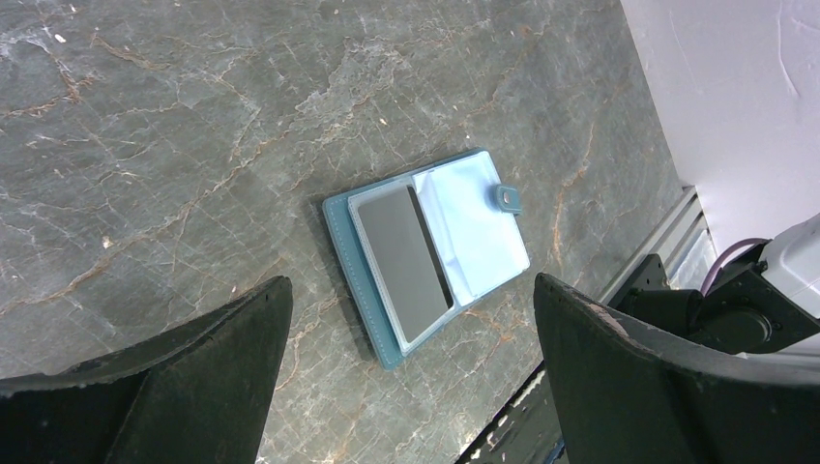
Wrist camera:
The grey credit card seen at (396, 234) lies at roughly 25.6 cm from the camera.
